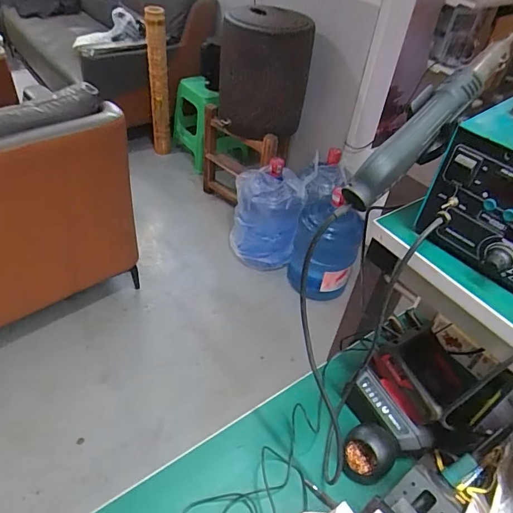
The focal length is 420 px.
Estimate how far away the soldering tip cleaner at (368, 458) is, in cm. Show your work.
Endpoints: (371, 423), (371, 484)
Real size ≈ 8.4 cm
Size in the image = 484 − 423 = 61 px
Depth = focal length × real size / size in the image = 420 × 8.4 / 61 = 57.8 cm
